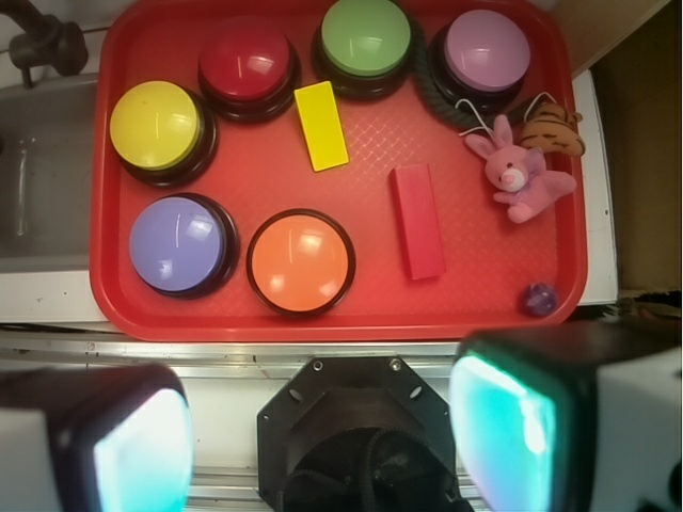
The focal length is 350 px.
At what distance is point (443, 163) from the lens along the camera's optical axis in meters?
0.296

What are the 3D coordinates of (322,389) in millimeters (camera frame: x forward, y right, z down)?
(269, -1, 99)

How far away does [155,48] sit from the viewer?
11.91 inches

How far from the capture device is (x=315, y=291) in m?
0.261

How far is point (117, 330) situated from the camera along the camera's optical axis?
29.6 centimetres

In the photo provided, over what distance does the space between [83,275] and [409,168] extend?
0.969ft

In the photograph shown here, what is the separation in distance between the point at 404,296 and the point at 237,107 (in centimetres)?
20.8

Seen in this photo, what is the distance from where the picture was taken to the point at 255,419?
0.288m

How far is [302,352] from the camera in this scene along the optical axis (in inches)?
11.24

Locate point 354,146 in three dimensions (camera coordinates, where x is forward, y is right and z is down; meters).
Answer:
(0.297, 0.026, -0.097)

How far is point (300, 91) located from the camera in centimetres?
27.9

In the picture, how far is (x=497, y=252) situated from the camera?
29.3cm

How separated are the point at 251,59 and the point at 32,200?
238 millimetres

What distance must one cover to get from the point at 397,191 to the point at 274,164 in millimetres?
105

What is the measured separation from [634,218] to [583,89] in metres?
0.126

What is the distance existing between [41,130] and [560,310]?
0.491 m

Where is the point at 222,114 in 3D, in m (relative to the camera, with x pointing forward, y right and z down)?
(0.295, -0.087, -0.125)

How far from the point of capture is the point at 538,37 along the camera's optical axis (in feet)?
0.959
